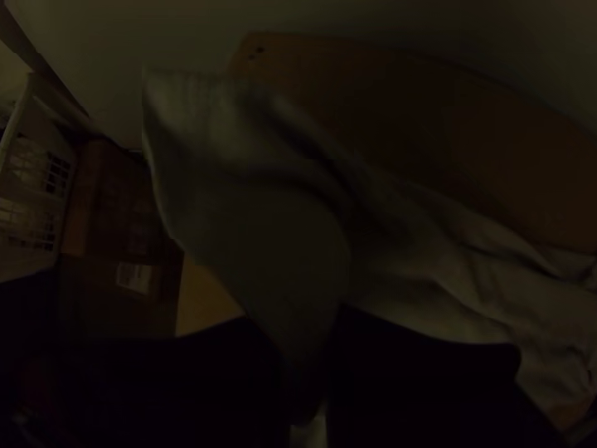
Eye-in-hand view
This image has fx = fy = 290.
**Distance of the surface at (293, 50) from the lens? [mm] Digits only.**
248

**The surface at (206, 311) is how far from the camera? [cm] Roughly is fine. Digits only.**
20

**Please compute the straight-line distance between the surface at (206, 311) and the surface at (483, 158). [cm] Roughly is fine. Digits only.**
28

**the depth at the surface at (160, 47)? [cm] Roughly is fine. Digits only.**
29

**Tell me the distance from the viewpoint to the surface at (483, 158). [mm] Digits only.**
225

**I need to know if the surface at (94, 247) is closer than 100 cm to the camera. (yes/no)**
Yes.

